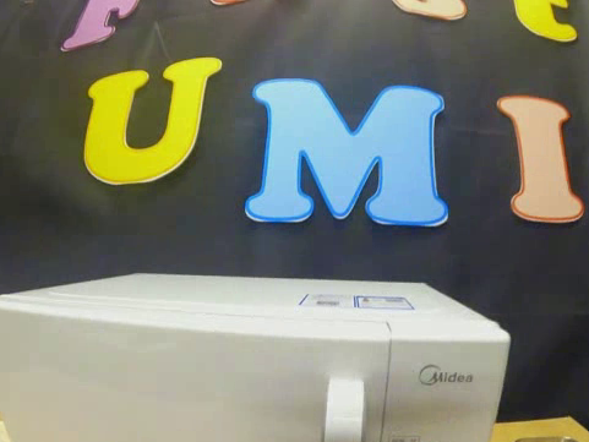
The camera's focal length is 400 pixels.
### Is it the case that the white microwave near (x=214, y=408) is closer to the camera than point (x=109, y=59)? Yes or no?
yes

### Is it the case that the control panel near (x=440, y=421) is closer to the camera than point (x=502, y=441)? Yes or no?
yes

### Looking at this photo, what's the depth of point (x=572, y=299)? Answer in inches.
22.7 inches

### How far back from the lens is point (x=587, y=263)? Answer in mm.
590 millimeters

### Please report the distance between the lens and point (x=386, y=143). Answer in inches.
26.5 inches

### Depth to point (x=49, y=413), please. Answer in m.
0.225 meters

